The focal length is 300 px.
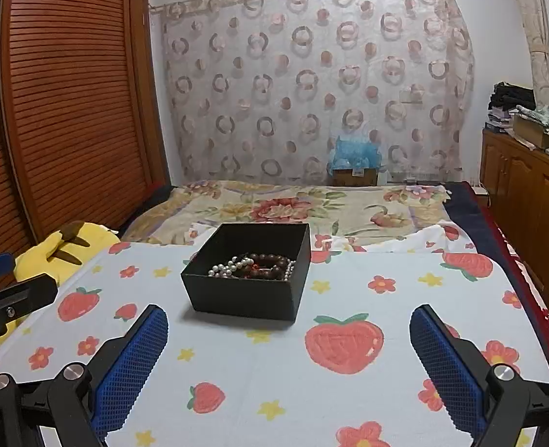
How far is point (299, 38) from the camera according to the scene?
5.975 feet

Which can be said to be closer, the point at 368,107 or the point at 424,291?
the point at 424,291

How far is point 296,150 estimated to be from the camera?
7.144ft

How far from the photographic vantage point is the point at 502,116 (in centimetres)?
149.4

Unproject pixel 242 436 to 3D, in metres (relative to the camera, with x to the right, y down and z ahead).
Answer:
(-0.028, 0.172, 0.199)

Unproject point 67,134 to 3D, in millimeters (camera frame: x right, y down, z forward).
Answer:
(-776, -329, 892)

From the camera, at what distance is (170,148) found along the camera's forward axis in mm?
2393

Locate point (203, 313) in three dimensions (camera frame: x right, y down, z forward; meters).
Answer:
(-0.087, 0.109, 0.347)

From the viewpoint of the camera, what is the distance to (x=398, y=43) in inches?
65.32

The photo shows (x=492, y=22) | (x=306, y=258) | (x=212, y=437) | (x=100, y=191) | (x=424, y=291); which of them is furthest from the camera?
(x=492, y=22)

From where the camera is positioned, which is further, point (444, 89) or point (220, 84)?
point (220, 84)

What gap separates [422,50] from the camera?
1628mm

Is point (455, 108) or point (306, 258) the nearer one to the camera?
point (306, 258)

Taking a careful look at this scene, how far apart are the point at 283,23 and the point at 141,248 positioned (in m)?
1.963

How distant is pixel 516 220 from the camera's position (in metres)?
1.360

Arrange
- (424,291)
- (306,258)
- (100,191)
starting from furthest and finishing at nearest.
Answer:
(100,191) > (306,258) > (424,291)

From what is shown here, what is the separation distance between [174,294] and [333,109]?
193.1 cm

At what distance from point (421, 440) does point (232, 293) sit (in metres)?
0.238

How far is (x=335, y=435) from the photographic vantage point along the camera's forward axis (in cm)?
19.1

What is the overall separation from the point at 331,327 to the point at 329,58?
6.610 ft

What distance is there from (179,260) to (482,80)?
2.260 meters

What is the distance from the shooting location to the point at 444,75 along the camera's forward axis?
5.398ft

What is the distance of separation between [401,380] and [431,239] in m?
0.754
